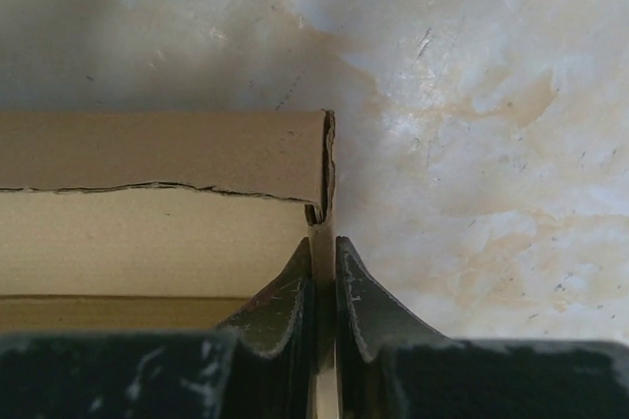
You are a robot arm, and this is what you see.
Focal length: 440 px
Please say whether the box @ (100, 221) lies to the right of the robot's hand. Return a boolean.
False
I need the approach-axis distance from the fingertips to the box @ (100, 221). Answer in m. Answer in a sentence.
Along where the gripper points, the separation between its tips and the box @ (100, 221) is 0.009 metres.
